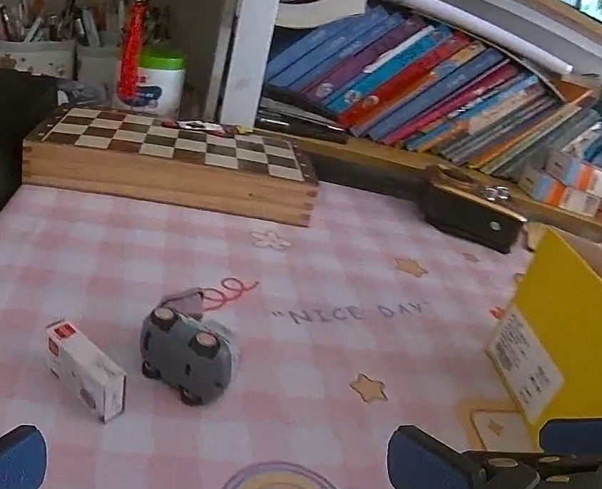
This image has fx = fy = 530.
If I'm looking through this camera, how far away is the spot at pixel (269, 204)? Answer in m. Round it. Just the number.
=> 0.52
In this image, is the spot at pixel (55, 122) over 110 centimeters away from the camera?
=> no
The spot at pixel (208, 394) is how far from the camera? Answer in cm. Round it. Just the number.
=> 29
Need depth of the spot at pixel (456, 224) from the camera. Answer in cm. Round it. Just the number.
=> 63
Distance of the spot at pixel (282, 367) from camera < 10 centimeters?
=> no
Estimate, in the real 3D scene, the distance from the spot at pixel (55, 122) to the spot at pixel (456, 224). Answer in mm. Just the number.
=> 468
